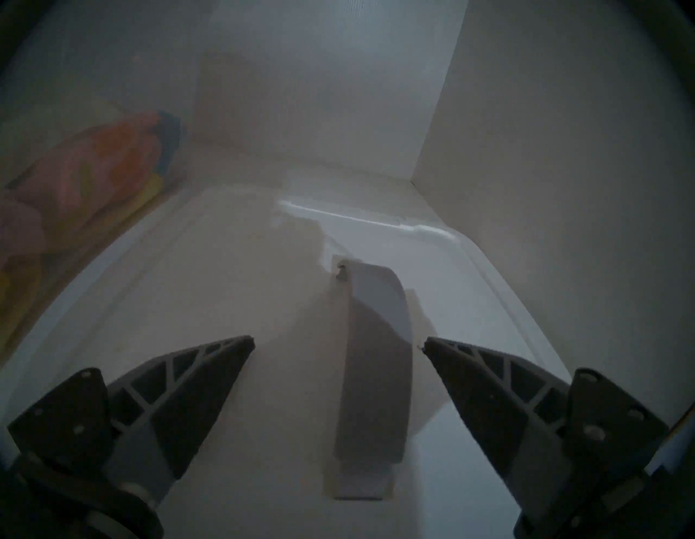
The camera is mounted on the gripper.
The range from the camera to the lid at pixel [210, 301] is 14.5 cm.
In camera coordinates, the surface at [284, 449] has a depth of 9.4 cm.
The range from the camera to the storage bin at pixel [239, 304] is 14.8 cm.
